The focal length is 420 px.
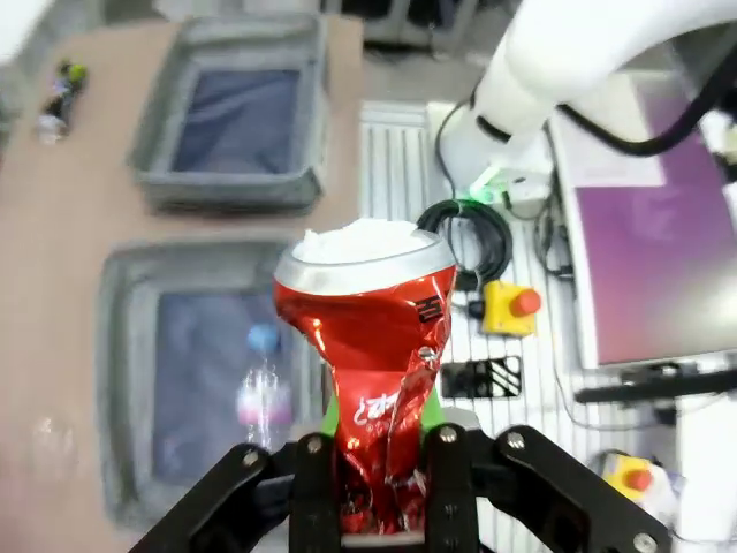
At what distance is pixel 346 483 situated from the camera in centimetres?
10.5

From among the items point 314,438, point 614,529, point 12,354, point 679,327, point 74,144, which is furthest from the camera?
point 679,327

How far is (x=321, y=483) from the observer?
0.300 ft

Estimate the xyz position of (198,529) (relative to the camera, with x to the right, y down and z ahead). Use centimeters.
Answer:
(-3.7, 5.4, 7.6)

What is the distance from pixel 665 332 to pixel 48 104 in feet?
3.430

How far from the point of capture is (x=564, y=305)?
26.38 inches

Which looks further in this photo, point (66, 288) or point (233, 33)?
point (233, 33)

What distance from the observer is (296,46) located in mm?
548

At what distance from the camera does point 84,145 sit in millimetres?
500

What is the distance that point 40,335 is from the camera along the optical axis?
42.0cm

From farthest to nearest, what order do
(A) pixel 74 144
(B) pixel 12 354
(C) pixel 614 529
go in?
(A) pixel 74 144, (B) pixel 12 354, (C) pixel 614 529

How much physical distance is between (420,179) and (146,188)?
17.58 inches

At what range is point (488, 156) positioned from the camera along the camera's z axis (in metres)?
0.597

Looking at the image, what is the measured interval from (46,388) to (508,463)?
546 mm

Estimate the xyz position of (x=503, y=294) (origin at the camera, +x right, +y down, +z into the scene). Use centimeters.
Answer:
(20.0, 1.7, 59.8)

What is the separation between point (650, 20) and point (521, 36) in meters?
0.144

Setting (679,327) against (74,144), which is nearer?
(74,144)

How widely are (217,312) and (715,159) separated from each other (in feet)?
3.111

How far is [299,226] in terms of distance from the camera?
0.506m

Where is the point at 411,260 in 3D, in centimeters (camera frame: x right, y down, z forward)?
(1.1, -0.6, 10.8)

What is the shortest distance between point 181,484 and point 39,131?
58.4 centimetres

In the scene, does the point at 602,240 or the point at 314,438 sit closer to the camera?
the point at 314,438

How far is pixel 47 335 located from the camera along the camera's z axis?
42.2cm
